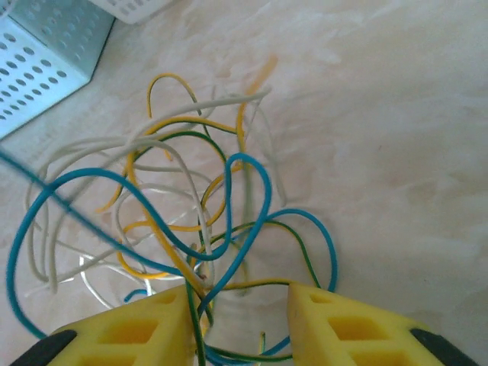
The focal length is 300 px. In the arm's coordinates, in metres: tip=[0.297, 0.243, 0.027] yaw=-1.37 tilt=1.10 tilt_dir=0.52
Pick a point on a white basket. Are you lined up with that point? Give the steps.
White basket: at (131, 11)
Where the gripper would land if lowered straight down: (272, 308)
Error right in the picture ≈ -0.124 m
Error up in the picture ≈ 0.278 m
Picture right, in the arm's axes = (cos(yaw), sin(yaw)) = (cos(-1.37), sin(-1.37)) = (0.199, -0.980)
Picture up, in the arm's axes = (-sin(yaw), cos(yaw)) = (0.980, 0.199)
Move = error right * picture right + error up * picture up = -0.124 * (0.199, -0.980) + 0.278 * (0.980, 0.199) = (0.248, 0.177) m
Goal = tip + move = (0.297, 0.243) + (0.248, 0.177) = (0.545, 0.420) m
Length of the move = sqrt(0.248^2 + 0.177^2) = 0.305 m
Lined up (within 0.02 m)? 0.305 >= 0.02, so no
